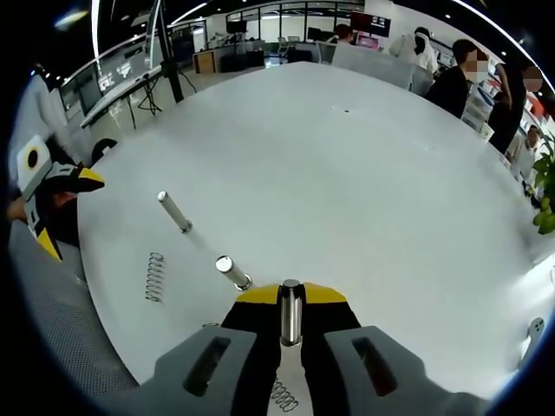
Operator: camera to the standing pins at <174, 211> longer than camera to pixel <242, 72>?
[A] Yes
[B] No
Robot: [B] No
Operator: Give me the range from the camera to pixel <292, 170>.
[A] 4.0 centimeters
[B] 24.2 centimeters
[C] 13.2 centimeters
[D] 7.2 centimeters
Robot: [B] 24.2 centimeters
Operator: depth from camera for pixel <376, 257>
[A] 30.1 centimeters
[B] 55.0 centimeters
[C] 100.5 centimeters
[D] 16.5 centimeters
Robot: [D] 16.5 centimeters
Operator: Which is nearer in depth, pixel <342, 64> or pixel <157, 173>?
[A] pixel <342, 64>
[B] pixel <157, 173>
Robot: [B] pixel <157, 173>
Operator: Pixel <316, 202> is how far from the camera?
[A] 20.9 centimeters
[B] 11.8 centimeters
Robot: [A] 20.9 centimeters
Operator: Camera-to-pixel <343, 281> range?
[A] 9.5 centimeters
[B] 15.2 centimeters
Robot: [B] 15.2 centimeters
